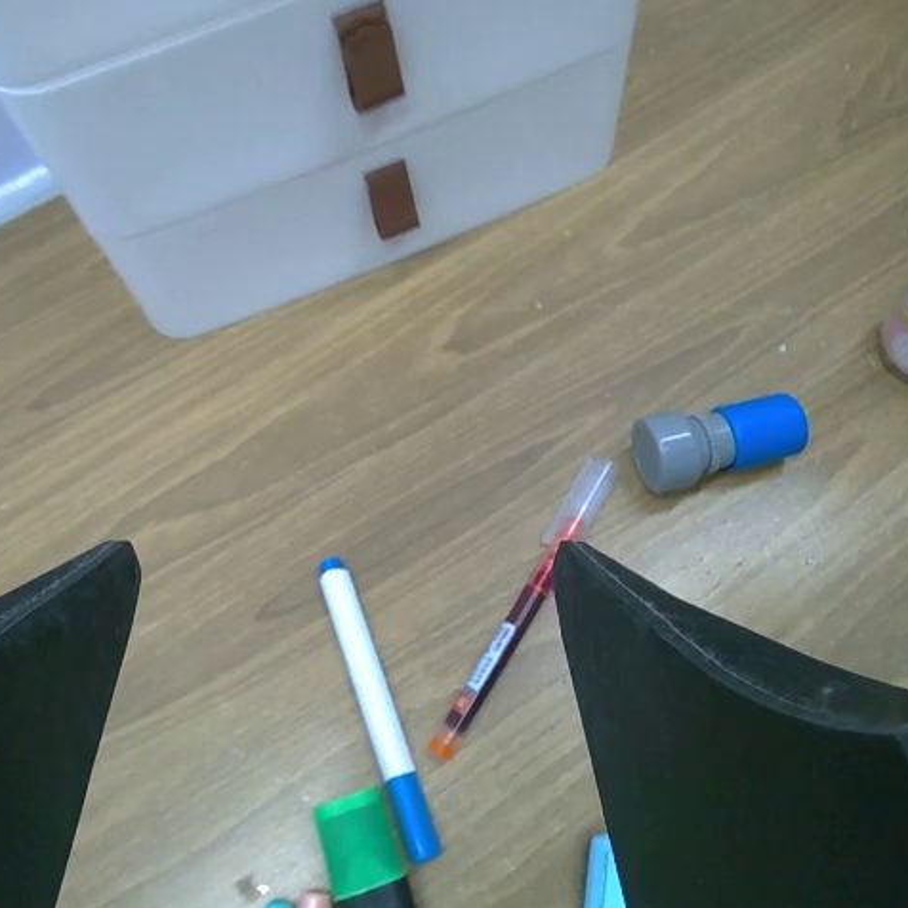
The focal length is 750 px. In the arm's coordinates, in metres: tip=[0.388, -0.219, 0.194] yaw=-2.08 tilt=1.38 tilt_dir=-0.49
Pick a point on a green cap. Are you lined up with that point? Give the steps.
Green cap: at (359, 844)
Where the gripper would land if lowered vertically: (418, 718)
Offset right in the picture ≈ -0.021 m
Offset up in the picture ≈ -0.046 m
Picture right, in the arm's axes = (cos(yaw), sin(yaw)) = (cos(-2.08), sin(-2.08)) = (-0.487, -0.873)
Picture up, in the arm's axes = (-sin(yaw), cos(yaw)) = (0.873, -0.487)
Move = offset right * picture right + offset up * picture up = -0.021 * (-0.487, -0.873) + (-0.046) * (0.873, -0.487) = (-0.030, 0.041) m
New position = tip + move = (0.388, -0.219) + (-0.030, 0.041) = (0.358, -0.178) m
Distance to move = sqrt((-0.030)^2 + 0.041^2) = 0.051 m
Lined up (within 0.02 m)? 0.051 >= 0.02, so no
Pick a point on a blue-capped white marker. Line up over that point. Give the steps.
Blue-capped white marker: at (367, 678)
Where the gripper would land if lowered vertically: (418, 718)
Offset right in the picture ≈ -0.019 m
Offset up in the picture ≈ 0.014 m
Picture right, in the arm's axes = (cos(yaw), sin(yaw)) = (cos(-2.08), sin(-2.08)) = (-0.487, -0.873)
Picture up, in the arm's axes = (-sin(yaw), cos(yaw)) = (0.873, -0.487)
Move = offset right * picture right + offset up * picture up = -0.019 * (-0.487, -0.873) + 0.014 * (0.873, -0.487) = (0.021, 0.010) m
New position = tip + move = (0.388, -0.219) + (0.021, 0.010) = (0.409, -0.209) m
Distance to move = sqrt(0.021^2 + 0.010^2) = 0.023 m
Already lined up (within 0.02 m)? 0.023 >= 0.02, so no
